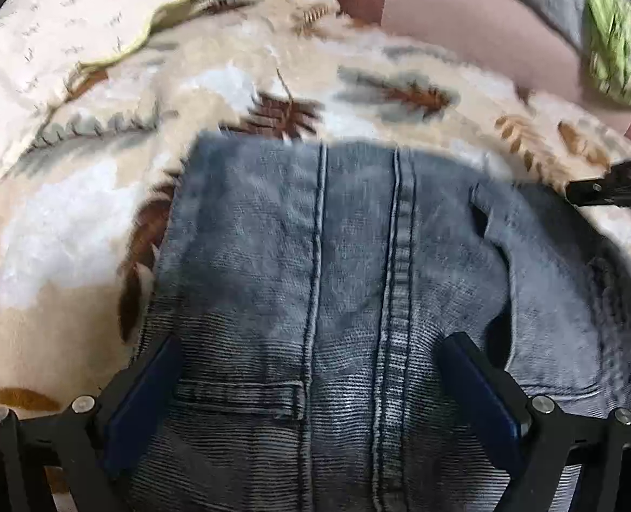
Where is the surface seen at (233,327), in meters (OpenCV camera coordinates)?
(-0.028, 0.025, 0.110)

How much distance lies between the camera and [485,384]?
0.079m

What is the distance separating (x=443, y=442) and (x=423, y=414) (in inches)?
0.50

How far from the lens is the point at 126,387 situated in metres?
0.073

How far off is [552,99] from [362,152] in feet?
1.899

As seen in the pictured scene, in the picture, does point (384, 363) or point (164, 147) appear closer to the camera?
point (384, 363)

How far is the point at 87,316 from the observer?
12.0 cm

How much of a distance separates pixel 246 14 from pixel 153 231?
41.7cm

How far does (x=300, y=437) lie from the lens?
0.295ft

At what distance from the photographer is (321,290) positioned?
12.1 centimetres

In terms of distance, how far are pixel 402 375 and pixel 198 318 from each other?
0.240ft

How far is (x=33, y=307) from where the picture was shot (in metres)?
0.112

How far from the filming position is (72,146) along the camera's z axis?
0.563ft

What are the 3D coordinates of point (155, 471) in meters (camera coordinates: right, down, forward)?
(-0.050, 0.068, 0.079)

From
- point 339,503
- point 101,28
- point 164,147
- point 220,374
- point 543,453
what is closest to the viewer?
point 543,453

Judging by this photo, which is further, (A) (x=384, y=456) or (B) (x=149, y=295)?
(B) (x=149, y=295)

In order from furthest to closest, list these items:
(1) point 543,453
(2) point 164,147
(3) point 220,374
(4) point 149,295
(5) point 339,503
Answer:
1. (2) point 164,147
2. (4) point 149,295
3. (3) point 220,374
4. (5) point 339,503
5. (1) point 543,453

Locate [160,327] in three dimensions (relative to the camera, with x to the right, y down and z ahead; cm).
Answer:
(-5.6, 2.6, 11.0)

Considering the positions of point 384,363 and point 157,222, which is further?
point 157,222

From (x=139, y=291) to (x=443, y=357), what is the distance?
12.2cm

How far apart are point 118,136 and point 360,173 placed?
0.531 ft

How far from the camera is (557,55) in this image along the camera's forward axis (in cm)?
42.2

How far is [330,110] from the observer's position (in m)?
0.248
